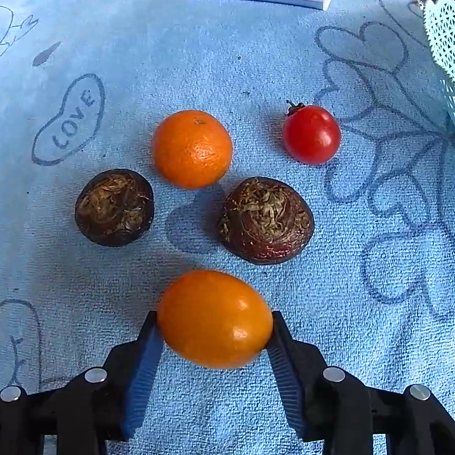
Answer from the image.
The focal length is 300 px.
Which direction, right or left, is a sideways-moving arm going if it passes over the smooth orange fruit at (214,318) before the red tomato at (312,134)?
right

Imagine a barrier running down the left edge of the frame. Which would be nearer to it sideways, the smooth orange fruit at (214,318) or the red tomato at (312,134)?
the smooth orange fruit

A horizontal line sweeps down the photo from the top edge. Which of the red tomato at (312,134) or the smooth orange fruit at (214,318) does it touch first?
the red tomato

